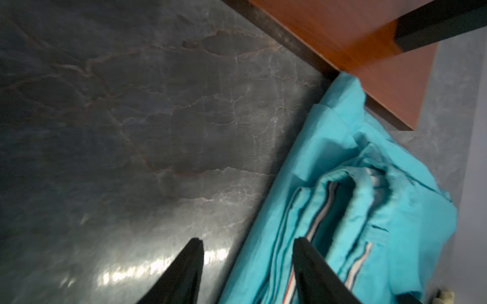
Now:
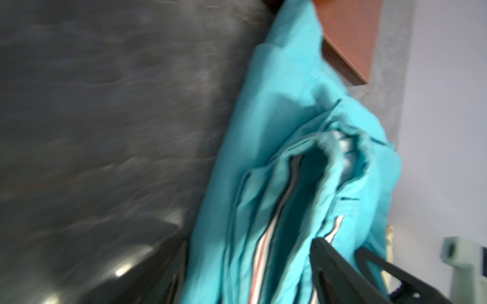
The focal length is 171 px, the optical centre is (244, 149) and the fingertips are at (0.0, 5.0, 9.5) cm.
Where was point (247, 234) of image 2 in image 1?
[292, 233]
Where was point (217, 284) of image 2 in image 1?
[267, 264]
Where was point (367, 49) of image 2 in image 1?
[414, 101]
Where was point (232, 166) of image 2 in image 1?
[288, 183]
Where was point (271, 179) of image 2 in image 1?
[313, 196]
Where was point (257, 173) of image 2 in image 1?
[304, 191]
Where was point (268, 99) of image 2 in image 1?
[318, 141]
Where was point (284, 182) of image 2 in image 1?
[322, 200]
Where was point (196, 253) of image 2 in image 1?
[256, 236]
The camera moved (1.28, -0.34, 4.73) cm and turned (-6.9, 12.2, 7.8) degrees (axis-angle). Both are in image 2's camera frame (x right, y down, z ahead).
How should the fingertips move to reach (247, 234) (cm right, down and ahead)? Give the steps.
In image 1: (292, 233)
Lens distortion: small
With the camera's turn undone = (292, 233) rotated by (6.9, -12.2, -7.8) degrees = (262, 202)
Parallax in y = 202 - 234 = -32 px
Pixels from centre = 202 - 149 = 53 px
Depth = (focal length * move down - pixels from centre * move ahead) / parallax = (171 * (-0.34) - 53 * 4.73) / (-32) = (-58.14 - 250.69) / (-32) = -308.83 / (-32) = 9.7 cm
Right of the camera ~ 0.2 cm
Down from the camera ~ 4.5 cm
Offset = (right, down, depth) - fingertips = (0.2, 4.5, 9.7) - (0.0, 5.0, 9.5) = (0.2, -0.5, 0.2) cm
If I closed now, would that point be between the fingertips? yes
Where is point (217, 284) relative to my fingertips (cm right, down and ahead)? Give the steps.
In image 1: (267, 264)
Lens distortion: small
With the camera's turn undone = (267, 264) rotated by (6.9, -12.2, -7.8) degrees = (243, 234)
Parallax in y = 234 - 284 = -50 px
Pixels from centre = 234 - 149 = 85 px
Depth = (focal length * move down - pixels from centre * move ahead) / parallax = (171 * (-0.34) - 85 * 4.73) / (-50) = (-58.14 - 402.05) / (-50) = -460.19 / (-50) = 9.2 cm
Right of the camera ~ -1.5 cm
Down from the camera ~ 6.8 cm
Offset = (right, down, depth) - fingertips = (-1.5, 6.8, 9.2) - (0.0, 5.0, 9.5) = (-1.5, 1.8, -0.3) cm
If I closed now, would that point be between the fingertips? maybe
